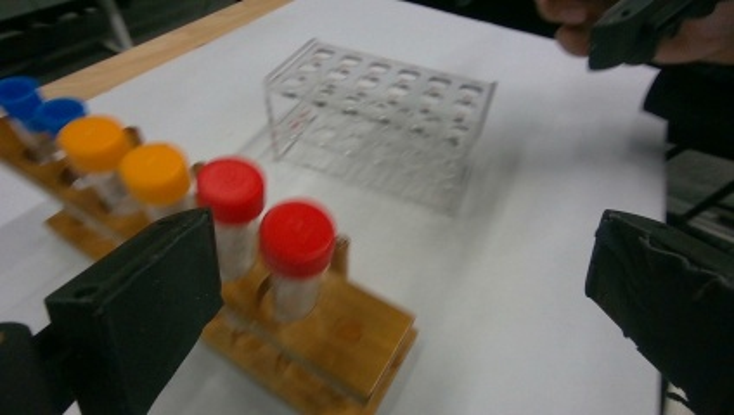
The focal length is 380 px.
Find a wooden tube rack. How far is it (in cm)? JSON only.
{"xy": [324, 358], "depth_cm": 12.5}
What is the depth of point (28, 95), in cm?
15.5
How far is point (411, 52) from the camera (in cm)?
46.1
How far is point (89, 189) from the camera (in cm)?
17.0
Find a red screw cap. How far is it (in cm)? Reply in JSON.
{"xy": [296, 227], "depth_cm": 10.6}
